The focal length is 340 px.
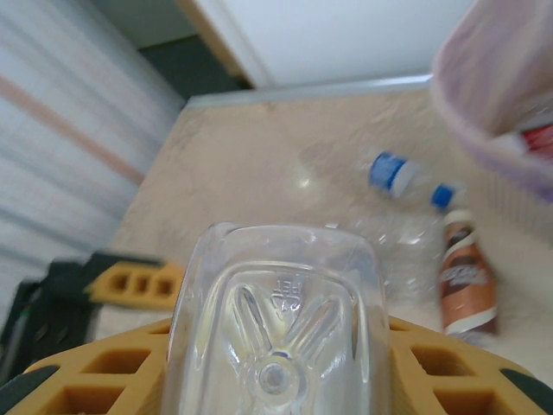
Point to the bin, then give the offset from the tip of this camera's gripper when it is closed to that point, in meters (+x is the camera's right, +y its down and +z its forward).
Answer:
(501, 95), offset (0.197, -0.129, 0.199)

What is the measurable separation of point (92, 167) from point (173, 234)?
306 millimetres

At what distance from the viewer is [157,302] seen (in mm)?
183

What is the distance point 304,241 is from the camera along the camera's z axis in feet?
0.291

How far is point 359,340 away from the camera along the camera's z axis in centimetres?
7.3

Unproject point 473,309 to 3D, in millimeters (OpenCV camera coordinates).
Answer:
(209, 109, 355)

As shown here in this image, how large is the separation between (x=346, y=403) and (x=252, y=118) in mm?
769

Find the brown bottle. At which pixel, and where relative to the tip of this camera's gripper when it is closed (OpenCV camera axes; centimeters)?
(467,277), offset (21.4, 4.6, 28.3)

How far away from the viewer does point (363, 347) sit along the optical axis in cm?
7.2

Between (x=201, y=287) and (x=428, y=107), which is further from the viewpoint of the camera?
(x=428, y=107)

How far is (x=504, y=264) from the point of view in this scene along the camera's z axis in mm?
356

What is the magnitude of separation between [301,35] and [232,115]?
0.804 feet

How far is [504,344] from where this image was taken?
37.9 centimetres

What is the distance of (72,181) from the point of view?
81.2cm

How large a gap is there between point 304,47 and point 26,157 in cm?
65.4

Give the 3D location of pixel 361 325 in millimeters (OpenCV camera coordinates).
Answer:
(19, 26, 74)

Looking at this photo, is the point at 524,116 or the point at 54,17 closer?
the point at 524,116

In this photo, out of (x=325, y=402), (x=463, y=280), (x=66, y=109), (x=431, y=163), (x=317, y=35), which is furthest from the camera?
(x=66, y=109)

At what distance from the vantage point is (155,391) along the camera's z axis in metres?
0.064
